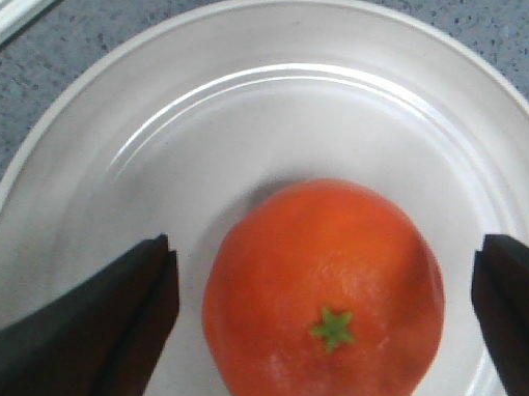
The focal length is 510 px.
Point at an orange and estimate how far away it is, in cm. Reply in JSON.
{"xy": [324, 295], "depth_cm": 12.4}
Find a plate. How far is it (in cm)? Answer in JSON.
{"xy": [246, 96], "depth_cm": 19.3}
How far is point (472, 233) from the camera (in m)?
0.197
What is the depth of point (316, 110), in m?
0.198
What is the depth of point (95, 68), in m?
0.162
